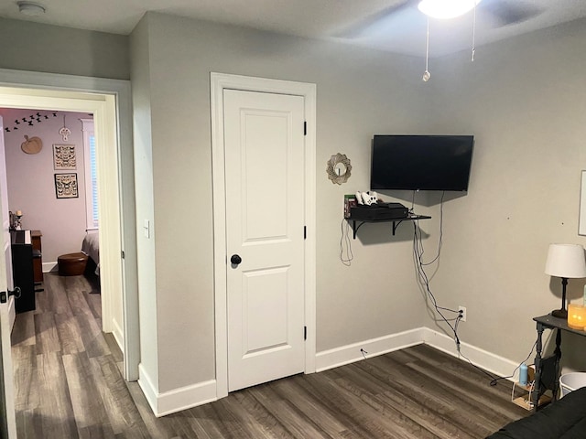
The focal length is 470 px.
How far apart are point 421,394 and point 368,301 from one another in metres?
0.84

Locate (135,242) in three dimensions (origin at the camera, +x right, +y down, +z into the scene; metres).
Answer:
(-1.12, 0.17, 3.31)

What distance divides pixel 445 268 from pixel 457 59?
1.69 m

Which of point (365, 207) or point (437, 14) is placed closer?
point (437, 14)

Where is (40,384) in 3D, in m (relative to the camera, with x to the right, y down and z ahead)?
(-1.81, 1.19, 3.34)

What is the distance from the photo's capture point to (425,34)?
125 inches

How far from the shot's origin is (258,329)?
328 cm

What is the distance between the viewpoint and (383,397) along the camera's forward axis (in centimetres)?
315

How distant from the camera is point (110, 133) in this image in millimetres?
4027

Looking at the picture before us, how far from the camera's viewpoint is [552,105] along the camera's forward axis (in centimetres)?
305

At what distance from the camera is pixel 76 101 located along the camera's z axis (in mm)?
3932

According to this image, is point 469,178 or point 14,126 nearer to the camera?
point 469,178

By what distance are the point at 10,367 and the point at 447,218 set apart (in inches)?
125

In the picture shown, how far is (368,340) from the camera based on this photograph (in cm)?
381

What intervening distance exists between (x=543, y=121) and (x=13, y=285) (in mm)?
5086

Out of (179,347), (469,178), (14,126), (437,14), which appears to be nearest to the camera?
(437,14)

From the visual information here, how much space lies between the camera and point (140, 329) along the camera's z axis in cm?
334

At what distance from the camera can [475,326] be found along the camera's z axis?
3.68 metres

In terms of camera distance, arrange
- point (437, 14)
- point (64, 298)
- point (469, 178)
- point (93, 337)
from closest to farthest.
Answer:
1. point (437, 14)
2. point (469, 178)
3. point (93, 337)
4. point (64, 298)

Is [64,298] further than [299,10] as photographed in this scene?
Yes

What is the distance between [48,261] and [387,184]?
18.4 ft

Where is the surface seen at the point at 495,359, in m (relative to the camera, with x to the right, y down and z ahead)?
(1.53, 1.06, 3.51)

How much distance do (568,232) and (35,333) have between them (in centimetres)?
452
